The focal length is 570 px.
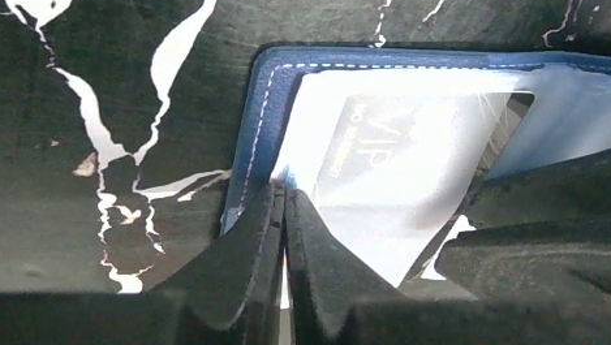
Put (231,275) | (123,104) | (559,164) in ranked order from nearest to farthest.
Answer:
(231,275) < (123,104) < (559,164)

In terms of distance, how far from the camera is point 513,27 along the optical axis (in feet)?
0.45

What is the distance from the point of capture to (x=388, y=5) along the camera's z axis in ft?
0.39

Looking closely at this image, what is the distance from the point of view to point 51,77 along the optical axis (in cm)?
10.7

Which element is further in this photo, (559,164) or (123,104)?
(559,164)

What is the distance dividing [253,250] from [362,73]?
5.2 cm

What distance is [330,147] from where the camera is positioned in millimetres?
144

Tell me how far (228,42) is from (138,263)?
0.262 feet

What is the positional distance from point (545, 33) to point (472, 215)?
63 millimetres

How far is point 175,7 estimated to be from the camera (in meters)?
0.10

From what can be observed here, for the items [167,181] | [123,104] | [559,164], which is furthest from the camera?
[559,164]

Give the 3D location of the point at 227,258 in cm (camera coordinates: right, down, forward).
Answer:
(-1.3, 1.4, 9.5)

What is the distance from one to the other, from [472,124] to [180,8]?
0.09m

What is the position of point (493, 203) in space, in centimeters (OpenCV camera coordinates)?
(5.7, 0.9, 17.4)

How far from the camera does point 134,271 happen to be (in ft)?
0.55

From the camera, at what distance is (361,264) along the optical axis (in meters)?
0.09

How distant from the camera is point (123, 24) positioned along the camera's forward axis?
10.3cm

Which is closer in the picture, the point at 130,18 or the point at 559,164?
the point at 130,18

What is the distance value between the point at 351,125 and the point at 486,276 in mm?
57

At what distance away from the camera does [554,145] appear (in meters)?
0.17

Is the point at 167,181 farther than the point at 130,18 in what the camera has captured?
Yes

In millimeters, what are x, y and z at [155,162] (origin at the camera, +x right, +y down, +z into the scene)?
(-36, -3, 134)
